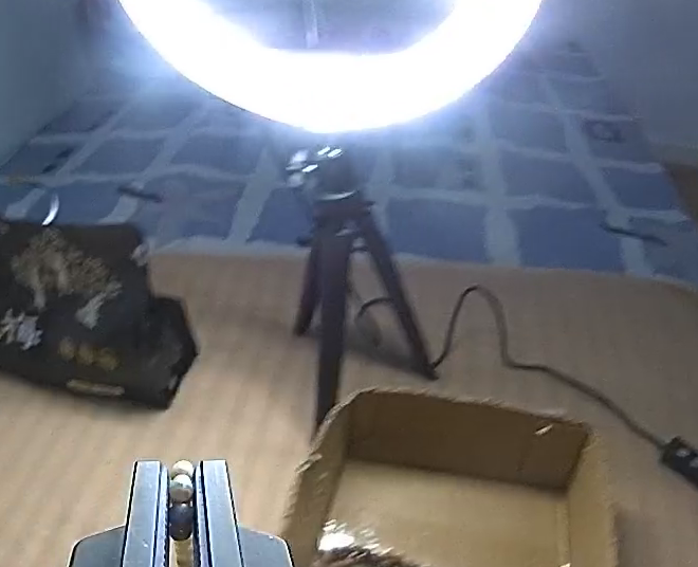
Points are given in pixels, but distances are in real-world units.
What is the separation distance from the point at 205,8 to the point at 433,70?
13.3cm

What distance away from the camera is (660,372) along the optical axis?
19.93 inches

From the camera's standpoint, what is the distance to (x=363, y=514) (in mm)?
387

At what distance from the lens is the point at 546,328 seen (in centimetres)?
54.8

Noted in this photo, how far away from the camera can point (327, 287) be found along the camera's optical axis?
416 millimetres

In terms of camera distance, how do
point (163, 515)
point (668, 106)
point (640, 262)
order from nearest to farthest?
point (163, 515) → point (640, 262) → point (668, 106)

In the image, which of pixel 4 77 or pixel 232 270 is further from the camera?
pixel 4 77

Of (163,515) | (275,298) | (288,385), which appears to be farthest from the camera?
(275,298)

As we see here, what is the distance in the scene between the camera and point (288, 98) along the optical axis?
1.190ft

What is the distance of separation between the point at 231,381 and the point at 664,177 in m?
0.67

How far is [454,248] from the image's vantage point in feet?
2.20

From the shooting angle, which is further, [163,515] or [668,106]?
[668,106]

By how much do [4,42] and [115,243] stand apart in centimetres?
71.5

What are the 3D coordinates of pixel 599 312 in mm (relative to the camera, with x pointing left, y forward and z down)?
(-232, 568, 24)

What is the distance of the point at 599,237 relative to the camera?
69.1cm

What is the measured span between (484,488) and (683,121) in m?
1.54

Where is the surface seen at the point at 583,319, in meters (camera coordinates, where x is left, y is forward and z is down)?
(-0.213, 0.559, 0.030)

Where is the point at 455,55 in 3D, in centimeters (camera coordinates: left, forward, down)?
(-5.8, 31.5, -11.4)

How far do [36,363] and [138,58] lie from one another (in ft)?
2.72

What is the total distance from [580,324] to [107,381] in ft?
1.31

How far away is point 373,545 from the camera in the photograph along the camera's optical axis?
36.9cm

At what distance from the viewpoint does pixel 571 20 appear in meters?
1.48

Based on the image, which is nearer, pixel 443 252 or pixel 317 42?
pixel 317 42
